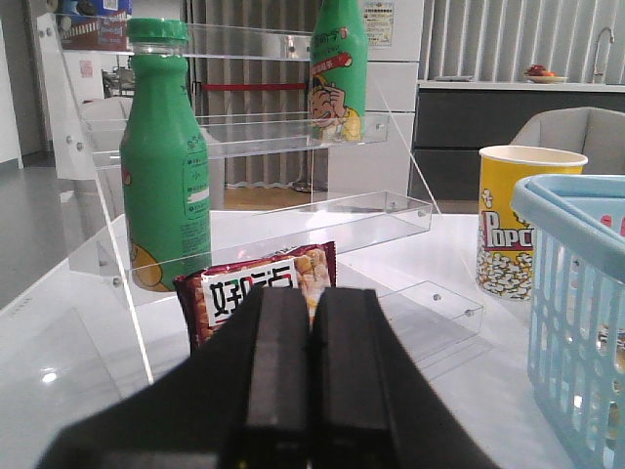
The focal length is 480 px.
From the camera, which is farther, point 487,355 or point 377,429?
point 487,355

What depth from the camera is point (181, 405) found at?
64mm

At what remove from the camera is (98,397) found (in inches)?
16.26

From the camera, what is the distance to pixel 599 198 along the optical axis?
1.377ft

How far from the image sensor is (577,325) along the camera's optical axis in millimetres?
334

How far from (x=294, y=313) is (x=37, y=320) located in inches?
21.03

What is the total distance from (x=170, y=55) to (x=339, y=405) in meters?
0.328

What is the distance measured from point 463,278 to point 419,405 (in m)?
0.620

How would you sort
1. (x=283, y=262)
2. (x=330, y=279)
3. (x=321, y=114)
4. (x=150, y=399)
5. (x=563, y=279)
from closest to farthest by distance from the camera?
(x=150, y=399)
(x=563, y=279)
(x=283, y=262)
(x=330, y=279)
(x=321, y=114)

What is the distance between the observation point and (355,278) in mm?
653

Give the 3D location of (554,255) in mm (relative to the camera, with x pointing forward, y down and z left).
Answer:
(360, 32, -180)

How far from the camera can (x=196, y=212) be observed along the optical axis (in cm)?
37.6

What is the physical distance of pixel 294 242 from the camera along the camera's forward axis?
16.88 inches

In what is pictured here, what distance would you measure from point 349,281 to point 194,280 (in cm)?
32.6

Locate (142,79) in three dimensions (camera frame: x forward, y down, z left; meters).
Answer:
(0.349, -0.096, 0.124)

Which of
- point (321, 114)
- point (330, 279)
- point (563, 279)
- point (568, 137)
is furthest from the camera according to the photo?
point (568, 137)

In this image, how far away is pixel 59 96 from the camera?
0.446 m

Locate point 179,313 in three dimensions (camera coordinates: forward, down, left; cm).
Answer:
(55.3, 11.6, 15.4)

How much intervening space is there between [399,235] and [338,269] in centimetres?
17.6

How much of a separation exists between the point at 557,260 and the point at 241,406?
0.345m

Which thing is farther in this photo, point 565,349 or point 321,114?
point 321,114

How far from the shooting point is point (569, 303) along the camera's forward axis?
0.343 metres

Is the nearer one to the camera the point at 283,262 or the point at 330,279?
the point at 283,262
